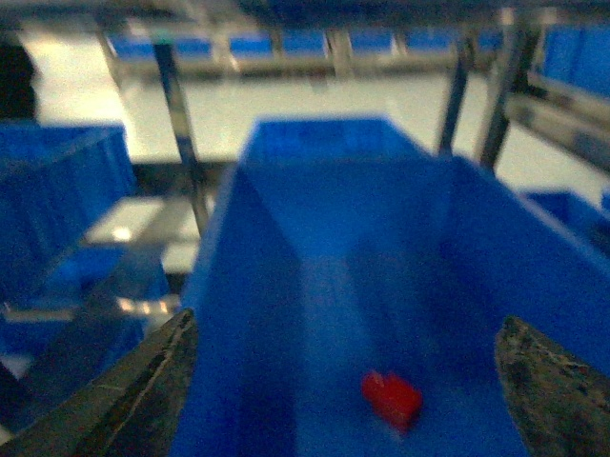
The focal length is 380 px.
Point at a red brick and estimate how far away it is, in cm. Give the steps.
Pixel: (391, 396)
Endpoints: (377, 414), (405, 380)
Size in pixels = √((405 - 377)² + (414 - 380)²) = 44 px
Actual size ≈ 4.4 cm
Depth = focal length · actual size / size in pixels = 380 · 4.4 / 44 = 38.0 cm
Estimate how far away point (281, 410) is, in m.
0.400
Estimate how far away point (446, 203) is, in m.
0.597
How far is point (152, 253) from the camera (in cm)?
68.4
